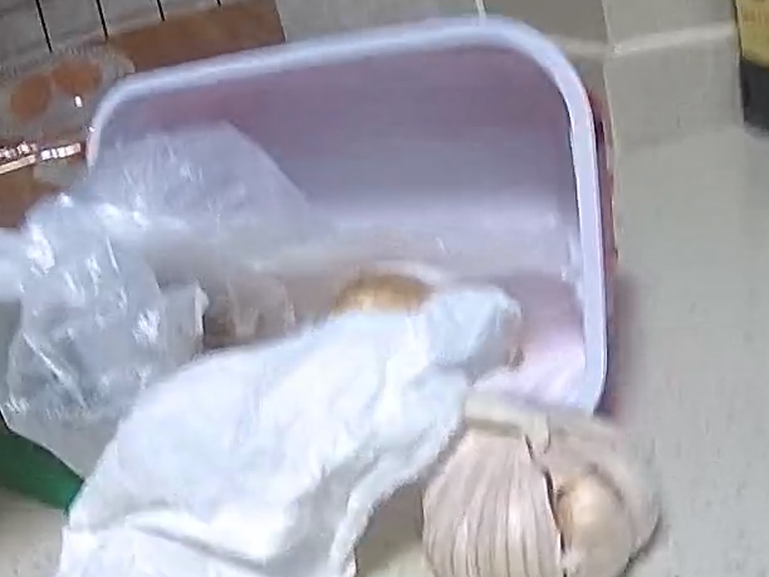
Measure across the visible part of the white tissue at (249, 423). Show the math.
Actual span: about 5.4 cm
Endpoints: (175, 374), (376, 507)
Span in the image = sqrt((376 - 175)^2 + (507 - 374)^2) = 241 px
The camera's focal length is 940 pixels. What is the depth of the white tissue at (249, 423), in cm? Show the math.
Depth = focal length * actual span / span in the image = 940 * 5.4 / 241 = 21.1 cm
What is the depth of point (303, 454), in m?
0.198
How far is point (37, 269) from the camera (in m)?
0.219
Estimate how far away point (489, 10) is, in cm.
62.9
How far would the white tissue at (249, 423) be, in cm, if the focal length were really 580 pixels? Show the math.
Depth = focal length * actual span / span in the image = 580 * 5.4 / 241 = 13.0 cm
